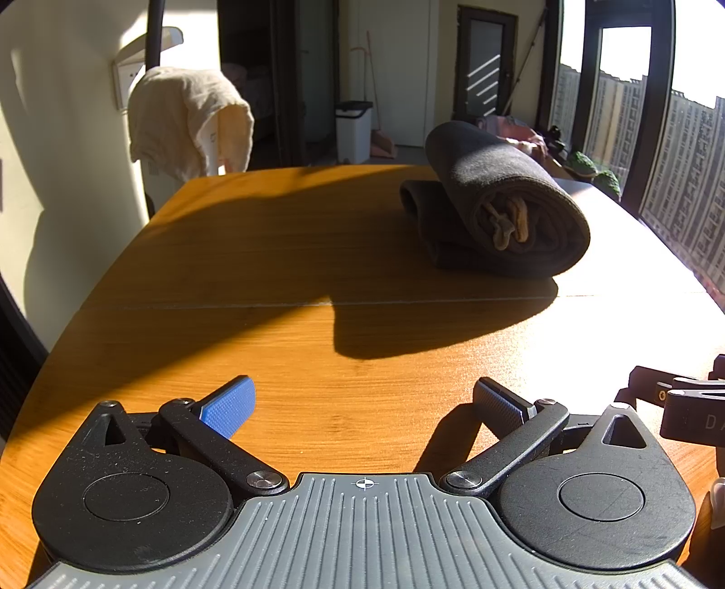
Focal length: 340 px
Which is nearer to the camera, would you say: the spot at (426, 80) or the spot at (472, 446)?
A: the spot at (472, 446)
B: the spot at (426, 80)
A
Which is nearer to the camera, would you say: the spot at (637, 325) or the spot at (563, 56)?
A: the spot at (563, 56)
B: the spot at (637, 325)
B
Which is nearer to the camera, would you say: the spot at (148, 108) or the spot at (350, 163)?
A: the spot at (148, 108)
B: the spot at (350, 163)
A
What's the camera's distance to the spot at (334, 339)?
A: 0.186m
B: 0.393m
A
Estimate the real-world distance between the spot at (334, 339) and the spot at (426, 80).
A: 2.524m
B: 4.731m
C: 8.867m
A
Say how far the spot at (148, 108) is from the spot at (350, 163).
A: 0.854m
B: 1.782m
B
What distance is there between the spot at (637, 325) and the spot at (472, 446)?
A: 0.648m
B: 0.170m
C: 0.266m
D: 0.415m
B
